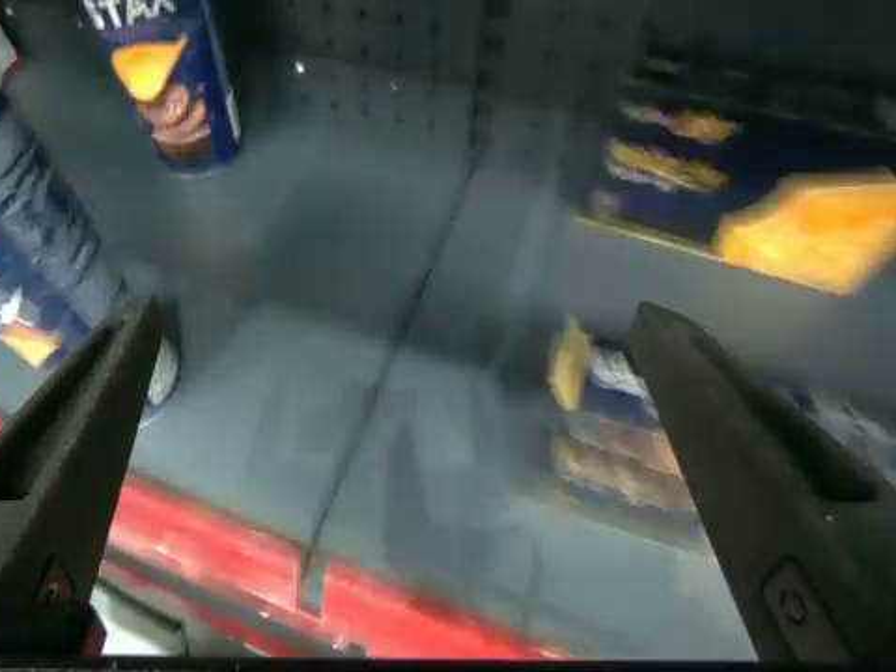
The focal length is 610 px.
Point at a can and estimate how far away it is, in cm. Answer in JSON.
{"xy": [159, 36], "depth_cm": 36.5}
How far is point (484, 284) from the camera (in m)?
0.380
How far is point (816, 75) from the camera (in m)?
0.284
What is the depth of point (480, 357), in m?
0.354
